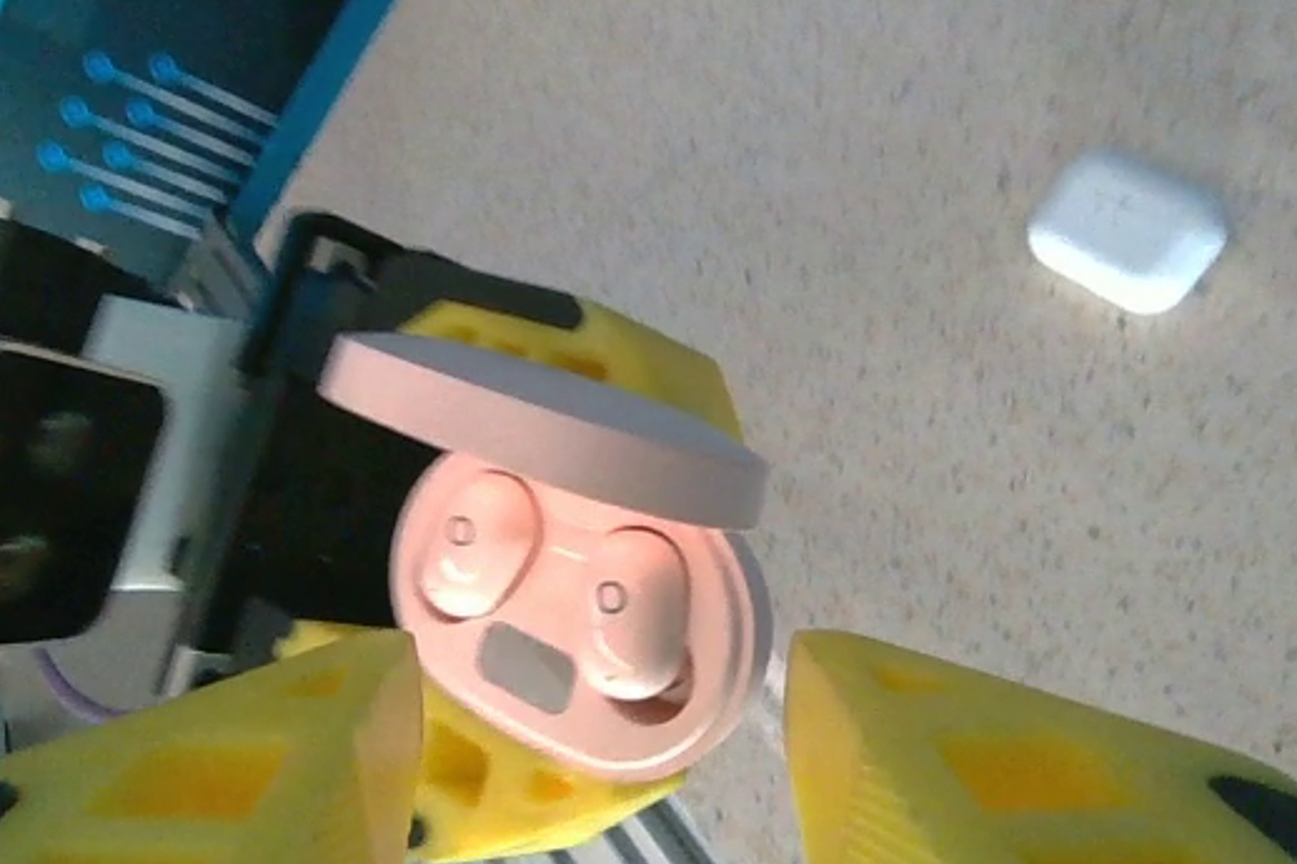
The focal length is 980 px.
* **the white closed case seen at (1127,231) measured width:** 5.6 cm
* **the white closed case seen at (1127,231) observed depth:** 33.0 cm
